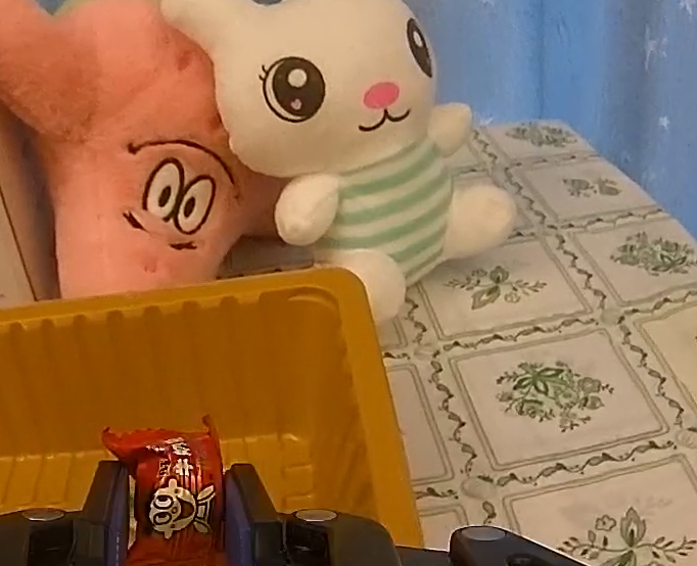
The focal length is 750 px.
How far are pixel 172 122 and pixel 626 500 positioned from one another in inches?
10.75

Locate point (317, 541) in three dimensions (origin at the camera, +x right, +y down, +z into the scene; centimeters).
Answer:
(-0.3, 3.4, 9.7)

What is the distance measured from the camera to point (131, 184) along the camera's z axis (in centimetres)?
36.9

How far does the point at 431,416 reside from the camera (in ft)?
1.092

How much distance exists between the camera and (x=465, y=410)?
33.5cm

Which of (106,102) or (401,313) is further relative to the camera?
(401,313)

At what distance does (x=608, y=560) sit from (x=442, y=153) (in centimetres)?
21.6

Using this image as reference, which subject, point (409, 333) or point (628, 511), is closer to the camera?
point (628, 511)

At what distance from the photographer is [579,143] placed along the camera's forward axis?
55.2 cm

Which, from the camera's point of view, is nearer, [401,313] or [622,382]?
[622,382]

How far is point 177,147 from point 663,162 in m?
0.480

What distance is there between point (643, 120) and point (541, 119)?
11.6 cm

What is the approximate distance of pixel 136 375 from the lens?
0.307m

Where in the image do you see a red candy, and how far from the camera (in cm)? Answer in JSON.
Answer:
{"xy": [175, 492], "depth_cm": 13.3}

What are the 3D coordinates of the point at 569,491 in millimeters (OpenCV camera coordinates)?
(92, 82, 293)

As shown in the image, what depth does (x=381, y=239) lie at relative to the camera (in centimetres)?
37.0

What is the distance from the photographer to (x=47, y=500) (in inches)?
11.60

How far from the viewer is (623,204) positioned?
473 mm
